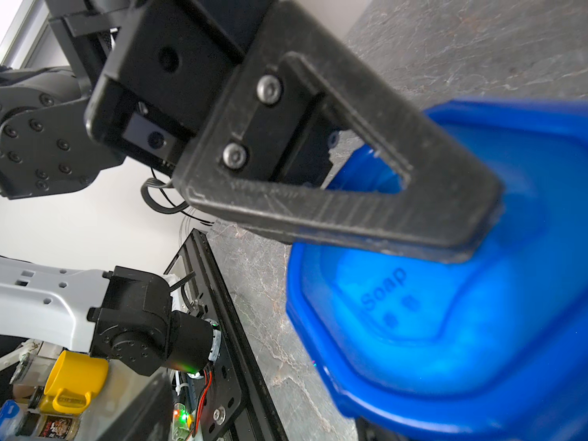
For alignment with the blue lid at (556, 297), how should the TCP move across and up or down in its own frame (centimeters)? Number only. Positive means right and up.
Answer:
5.1, 5.8
